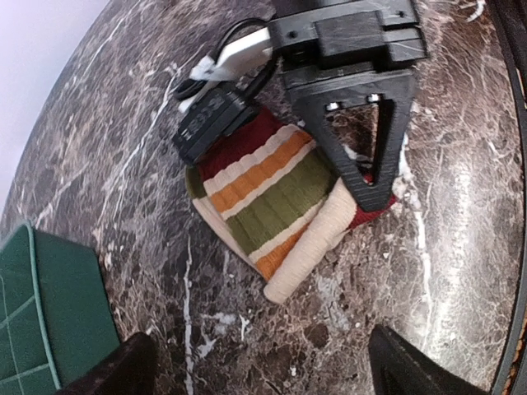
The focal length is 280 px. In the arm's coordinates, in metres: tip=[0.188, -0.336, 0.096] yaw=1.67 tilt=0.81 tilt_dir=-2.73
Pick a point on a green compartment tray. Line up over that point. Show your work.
Green compartment tray: at (58, 328)
Spot straight below the gripper: (304, 323)
Gap right in the picture: about -0.162 m
Gap up in the picture: about -0.016 m
Picture right, in the arm's axes = (cos(yaw), sin(yaw)) = (cos(1.67), sin(1.67)) = (-0.099, 0.995)
Picture up, in the arm's axes = (-sin(yaw), cos(yaw)) = (-0.995, -0.099)
Move = gap right * picture right + gap up * picture up = -0.162 * (-0.099, 0.995) + (-0.016) * (-0.995, -0.099) = (0.032, -0.160) m
Target = tip + move = (0.188, -0.336) + (0.032, -0.160) = (0.220, -0.496) m
Distance to move = sqrt(0.032^2 + (-0.160)^2) = 0.163 m
Lined up before moving (within 0.02 m)? 0.163 >= 0.02, so no
